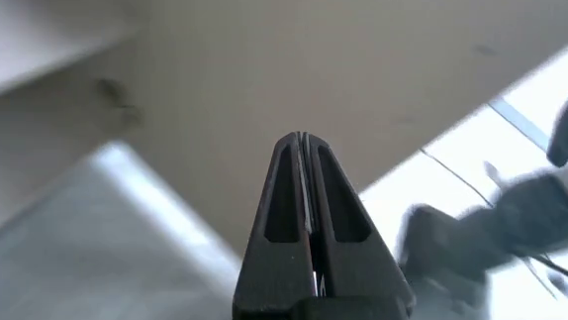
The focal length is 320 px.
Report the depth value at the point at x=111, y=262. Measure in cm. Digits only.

64.9

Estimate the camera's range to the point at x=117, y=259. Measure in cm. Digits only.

65.9

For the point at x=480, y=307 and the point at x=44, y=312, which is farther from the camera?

point at x=44, y=312

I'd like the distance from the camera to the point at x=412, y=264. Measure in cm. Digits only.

45.9

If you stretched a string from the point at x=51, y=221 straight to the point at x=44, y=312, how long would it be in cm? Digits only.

16.5

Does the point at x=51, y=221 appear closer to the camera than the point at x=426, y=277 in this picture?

nope

